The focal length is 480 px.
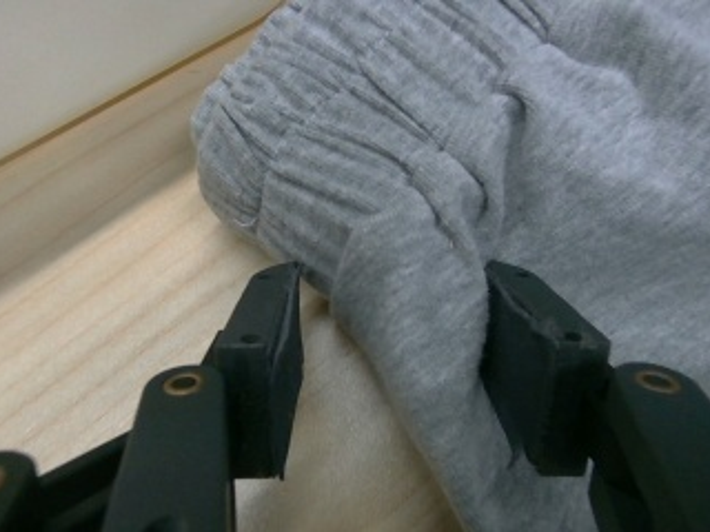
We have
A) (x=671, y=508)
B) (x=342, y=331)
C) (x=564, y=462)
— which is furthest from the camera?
(x=342, y=331)

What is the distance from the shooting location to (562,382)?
71mm

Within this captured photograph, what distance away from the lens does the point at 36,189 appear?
13.1 cm

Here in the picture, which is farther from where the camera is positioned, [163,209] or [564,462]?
[163,209]

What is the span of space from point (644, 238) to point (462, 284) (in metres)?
0.04

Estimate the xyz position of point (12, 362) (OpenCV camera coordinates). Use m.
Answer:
(-0.081, 0.023, 0.111)

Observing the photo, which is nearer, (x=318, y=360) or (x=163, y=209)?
(x=318, y=360)

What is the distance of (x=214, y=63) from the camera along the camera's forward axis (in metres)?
0.15

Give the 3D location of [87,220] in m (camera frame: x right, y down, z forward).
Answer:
(-0.072, -0.012, 0.127)

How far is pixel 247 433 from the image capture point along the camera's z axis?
2.79 inches

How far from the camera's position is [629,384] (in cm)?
6.6

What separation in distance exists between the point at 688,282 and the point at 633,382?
0.152 ft

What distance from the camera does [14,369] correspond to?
0.11m

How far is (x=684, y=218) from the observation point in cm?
9.9

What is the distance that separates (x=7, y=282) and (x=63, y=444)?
0.148 feet

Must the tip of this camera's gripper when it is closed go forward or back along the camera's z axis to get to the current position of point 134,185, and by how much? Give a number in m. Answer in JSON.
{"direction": "forward", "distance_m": 0.019}

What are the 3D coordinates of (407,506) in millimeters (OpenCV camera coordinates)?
(11, 49, 97)

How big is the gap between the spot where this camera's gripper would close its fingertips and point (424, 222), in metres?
0.02

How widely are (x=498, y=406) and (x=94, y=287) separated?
0.10 m

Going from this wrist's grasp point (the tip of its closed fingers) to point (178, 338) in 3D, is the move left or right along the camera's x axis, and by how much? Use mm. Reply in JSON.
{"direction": "left", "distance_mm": 51}

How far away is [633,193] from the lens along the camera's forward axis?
101 millimetres

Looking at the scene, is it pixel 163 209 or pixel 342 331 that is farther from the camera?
pixel 163 209

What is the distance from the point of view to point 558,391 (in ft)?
0.23

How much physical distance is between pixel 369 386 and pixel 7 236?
103 millimetres

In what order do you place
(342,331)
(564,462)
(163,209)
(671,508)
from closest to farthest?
(671,508) < (564,462) < (342,331) < (163,209)

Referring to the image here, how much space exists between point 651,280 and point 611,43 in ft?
0.23

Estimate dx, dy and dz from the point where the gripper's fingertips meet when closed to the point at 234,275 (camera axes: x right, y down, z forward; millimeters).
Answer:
(-38, -4, 2)
